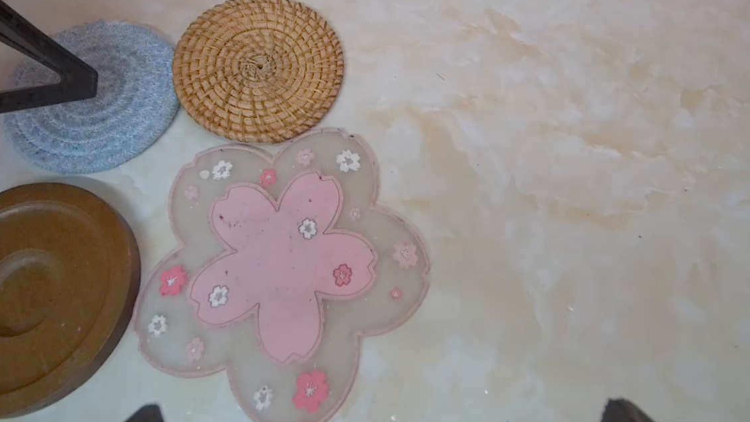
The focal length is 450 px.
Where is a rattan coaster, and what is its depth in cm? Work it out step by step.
Location: (259, 52)
Opposite edges: (173, 69), (343, 69)
Size in the image = 343 - 173 = 170 px
True size ~ 10.9 cm
Distance from the camera = focal length * true size / size in the image = 450 * 10.9 / 170 = 28.9 cm
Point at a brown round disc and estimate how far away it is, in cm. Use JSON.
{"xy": [15, 308], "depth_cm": 23.0}
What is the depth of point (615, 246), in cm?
25.8
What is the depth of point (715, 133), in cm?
29.3
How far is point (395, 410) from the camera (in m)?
0.220
